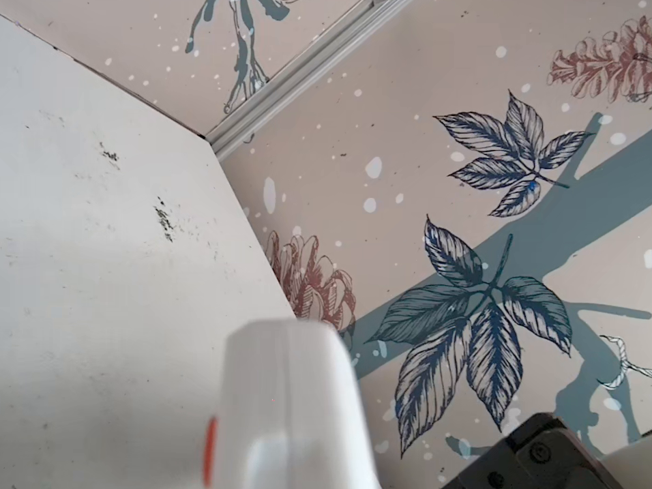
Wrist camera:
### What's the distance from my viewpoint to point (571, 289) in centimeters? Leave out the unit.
72.2

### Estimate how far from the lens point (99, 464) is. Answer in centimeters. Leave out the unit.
28.3

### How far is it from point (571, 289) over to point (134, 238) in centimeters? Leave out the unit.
61.9

